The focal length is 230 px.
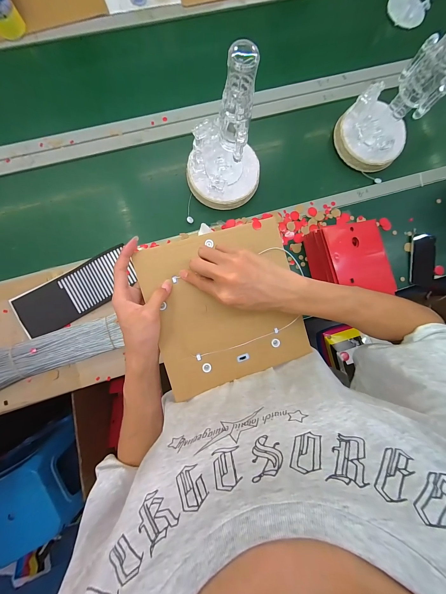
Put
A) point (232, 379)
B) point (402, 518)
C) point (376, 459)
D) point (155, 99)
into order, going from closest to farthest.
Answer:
point (402, 518)
point (376, 459)
point (232, 379)
point (155, 99)

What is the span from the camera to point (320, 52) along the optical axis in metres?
0.93

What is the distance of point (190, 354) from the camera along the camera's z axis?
333mm

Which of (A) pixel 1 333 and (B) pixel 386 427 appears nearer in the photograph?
(B) pixel 386 427

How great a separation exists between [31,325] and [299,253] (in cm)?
78.3

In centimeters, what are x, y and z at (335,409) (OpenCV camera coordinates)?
(10.7, 10.7, 22.1)

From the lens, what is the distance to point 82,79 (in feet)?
2.63

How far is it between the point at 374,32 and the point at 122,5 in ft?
2.90

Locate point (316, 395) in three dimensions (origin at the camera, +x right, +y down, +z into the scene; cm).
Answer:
(9.9, 10.5, 24.5)

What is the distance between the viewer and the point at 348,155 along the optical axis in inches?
28.99

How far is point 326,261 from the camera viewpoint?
620 millimetres

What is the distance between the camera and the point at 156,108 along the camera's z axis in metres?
0.91

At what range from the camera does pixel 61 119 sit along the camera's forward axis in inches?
33.91

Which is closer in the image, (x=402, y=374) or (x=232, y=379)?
(x=402, y=374)

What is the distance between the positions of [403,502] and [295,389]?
12.4 cm

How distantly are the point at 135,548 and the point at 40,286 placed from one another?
676 millimetres

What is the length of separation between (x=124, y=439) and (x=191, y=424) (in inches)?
6.07

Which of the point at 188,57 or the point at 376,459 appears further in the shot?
the point at 188,57

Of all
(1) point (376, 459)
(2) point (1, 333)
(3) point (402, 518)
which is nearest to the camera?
(3) point (402, 518)

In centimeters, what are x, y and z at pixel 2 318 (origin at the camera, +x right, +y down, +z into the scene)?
(-59.6, 5.7, 62.8)

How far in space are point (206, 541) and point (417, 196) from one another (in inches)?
42.22

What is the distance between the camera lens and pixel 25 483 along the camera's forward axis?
0.90 m

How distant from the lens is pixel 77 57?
2.511ft
